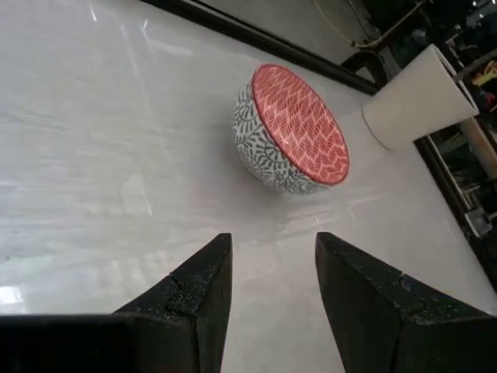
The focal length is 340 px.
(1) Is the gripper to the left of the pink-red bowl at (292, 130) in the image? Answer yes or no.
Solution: yes
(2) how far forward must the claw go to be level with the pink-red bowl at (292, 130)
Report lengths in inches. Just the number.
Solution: 9.8
